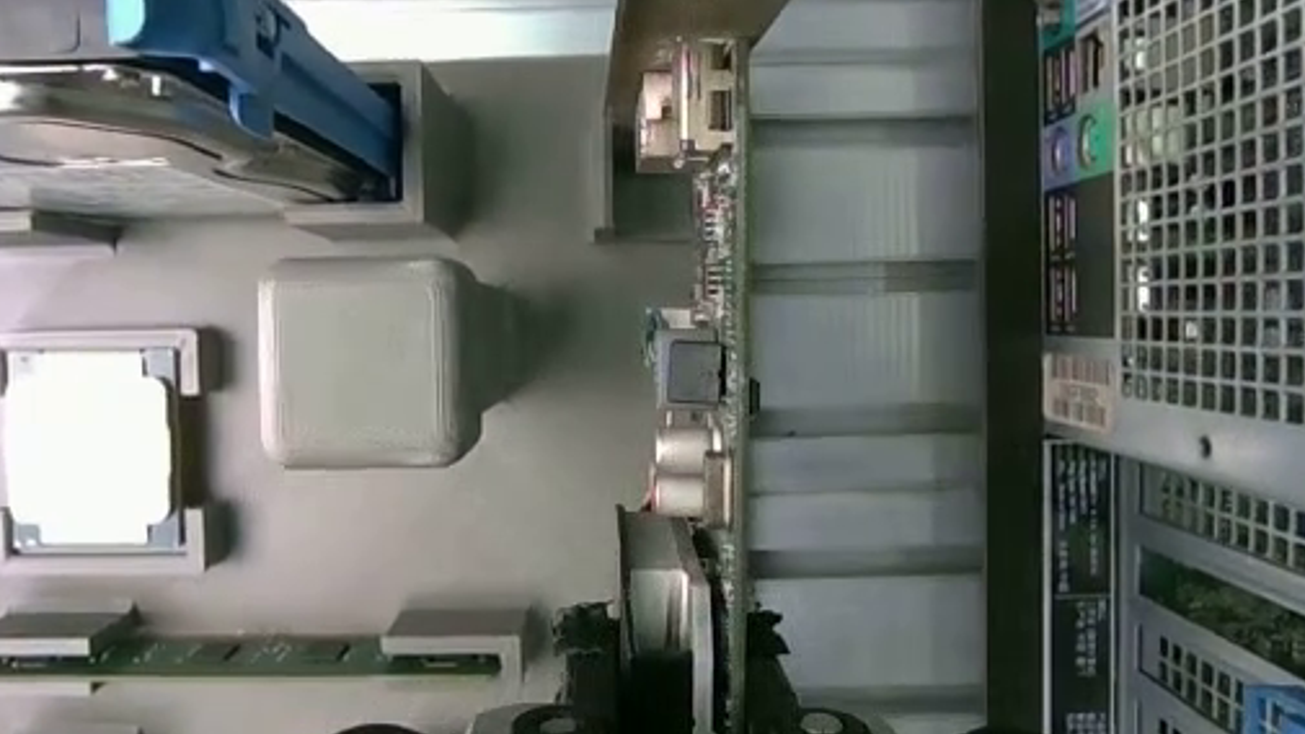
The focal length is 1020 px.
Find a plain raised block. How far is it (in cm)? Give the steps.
Location: (360, 360)
Edges: (379, 257), (379, 466)
Span in pixels = 466 − 257 = 209 px
True span ≈ 2.8 cm
Depth = focal length × true span / span in pixels = 1020 × 2.8 / 209 = 13.7 cm
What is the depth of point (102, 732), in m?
0.282
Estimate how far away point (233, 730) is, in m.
0.282
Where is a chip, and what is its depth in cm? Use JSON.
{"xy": [91, 453], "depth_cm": 26.5}
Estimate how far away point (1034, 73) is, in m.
0.260
